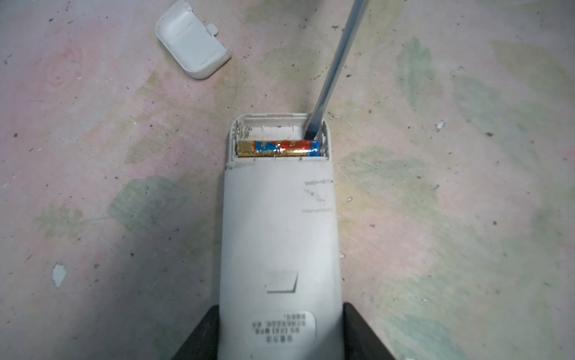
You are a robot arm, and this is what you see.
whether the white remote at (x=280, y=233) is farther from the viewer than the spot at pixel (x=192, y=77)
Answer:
No.
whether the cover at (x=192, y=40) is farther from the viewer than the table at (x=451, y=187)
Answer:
Yes.
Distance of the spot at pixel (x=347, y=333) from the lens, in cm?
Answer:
Its depth is about 8.1 cm.
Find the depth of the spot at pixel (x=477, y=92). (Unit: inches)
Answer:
Close to 4.3 in.
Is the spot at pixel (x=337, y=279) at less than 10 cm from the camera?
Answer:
Yes.
